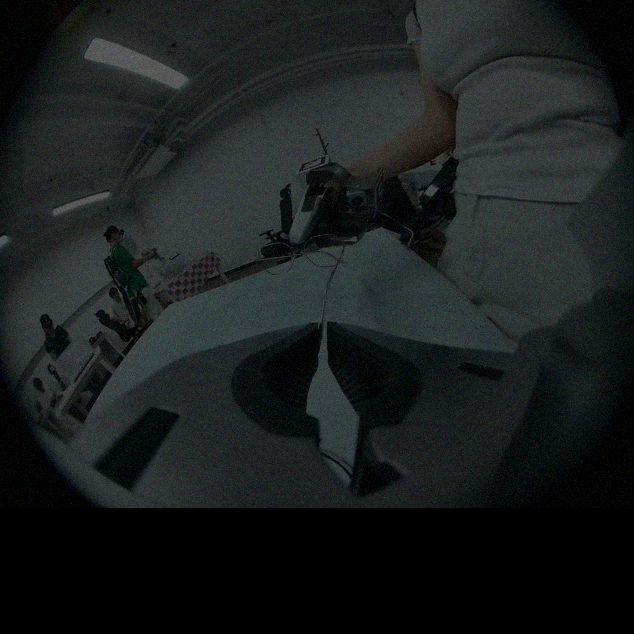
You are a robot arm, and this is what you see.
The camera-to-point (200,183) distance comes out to 242.2 cm.
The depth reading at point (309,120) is 212.0 cm.
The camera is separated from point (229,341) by 26.6 cm.
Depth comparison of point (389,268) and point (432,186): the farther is point (389,268).
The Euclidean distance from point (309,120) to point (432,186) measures 290.0 cm.
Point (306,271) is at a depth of 42.8 cm.
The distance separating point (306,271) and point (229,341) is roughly 26.5 cm.
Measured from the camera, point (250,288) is 46.3 cm away.
